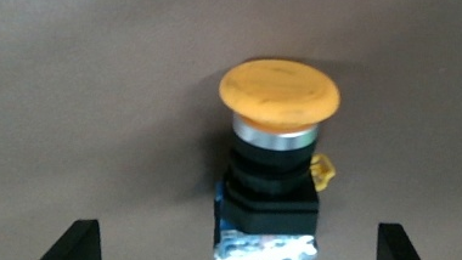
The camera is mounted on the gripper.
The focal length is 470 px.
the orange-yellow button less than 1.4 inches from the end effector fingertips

No.

